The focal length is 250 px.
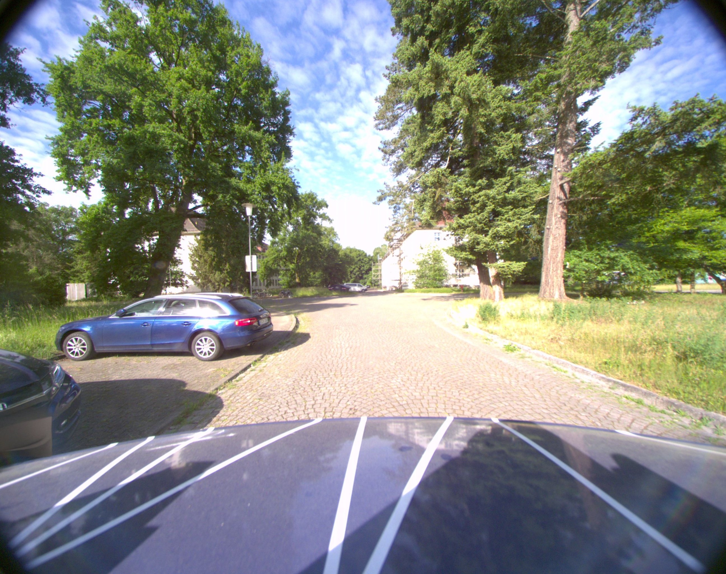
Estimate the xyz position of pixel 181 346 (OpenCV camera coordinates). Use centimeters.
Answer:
(-385, 119, 537)

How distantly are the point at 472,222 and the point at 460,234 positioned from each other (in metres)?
0.82

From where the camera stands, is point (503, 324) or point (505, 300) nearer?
point (503, 324)

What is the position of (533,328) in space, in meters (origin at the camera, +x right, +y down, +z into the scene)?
(4.96, 1.11, 7.47)

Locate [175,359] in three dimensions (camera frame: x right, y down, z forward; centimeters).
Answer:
(-402, 147, 542)

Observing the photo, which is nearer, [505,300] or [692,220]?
[505,300]

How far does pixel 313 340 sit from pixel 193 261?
39.6 metres

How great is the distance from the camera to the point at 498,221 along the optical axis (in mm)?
12229

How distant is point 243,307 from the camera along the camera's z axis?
20.3 feet

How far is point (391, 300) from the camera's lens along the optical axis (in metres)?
25.2

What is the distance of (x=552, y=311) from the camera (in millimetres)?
9087

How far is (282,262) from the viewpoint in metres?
53.1

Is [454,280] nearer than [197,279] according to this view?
No

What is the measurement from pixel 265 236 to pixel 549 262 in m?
27.4

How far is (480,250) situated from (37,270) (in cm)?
3284

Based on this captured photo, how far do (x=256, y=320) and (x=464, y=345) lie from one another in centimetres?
545

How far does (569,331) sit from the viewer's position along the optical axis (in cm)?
652

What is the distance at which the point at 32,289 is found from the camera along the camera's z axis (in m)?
18.7

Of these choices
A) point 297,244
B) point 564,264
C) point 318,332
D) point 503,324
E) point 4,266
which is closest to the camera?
point 503,324

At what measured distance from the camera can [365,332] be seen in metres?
9.01

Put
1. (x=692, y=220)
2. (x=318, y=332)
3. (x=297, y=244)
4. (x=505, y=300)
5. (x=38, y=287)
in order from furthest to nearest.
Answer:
1. (x=297, y=244)
2. (x=38, y=287)
3. (x=692, y=220)
4. (x=505, y=300)
5. (x=318, y=332)

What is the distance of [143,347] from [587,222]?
1836 centimetres

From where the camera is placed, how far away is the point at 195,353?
5376 mm
